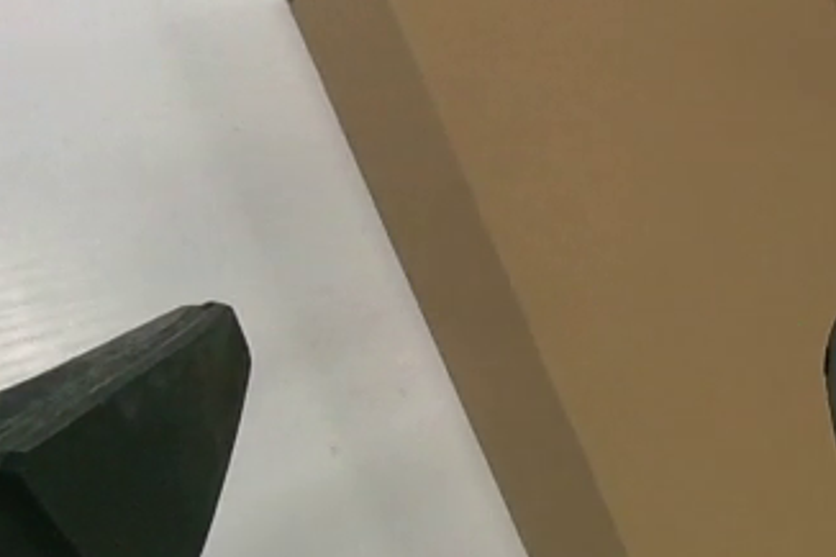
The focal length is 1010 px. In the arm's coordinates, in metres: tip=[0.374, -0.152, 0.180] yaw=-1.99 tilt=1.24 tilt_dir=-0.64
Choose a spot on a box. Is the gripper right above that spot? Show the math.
Box: pixel (616, 88)
Where the gripper would land: (232, 406)
Offset right in the image ≈ 0.093 m
Offset up in the image ≈ 0.099 m
Image right, in the arm's axes = (cos(yaw), sin(yaw)) = (cos(-1.99), sin(-1.99)) = (-0.407, -0.913)
Image up, in the arm's axes = (-sin(yaw), cos(yaw)) = (0.913, -0.407)
Move = offset right · image right + offset up · image up = 0.093 · (-0.407, -0.913) + 0.099 · (0.913, -0.407) = (0.053, -0.125) m
Goal = tip + move = (0.374, -0.152) + (0.053, -0.125) = (0.427, -0.277) m
Length of the move = √(0.053² + (-0.125)²) = 0.136 m
Lined up (within 0.02 m)? 0.136 ≥ 0.02, so no
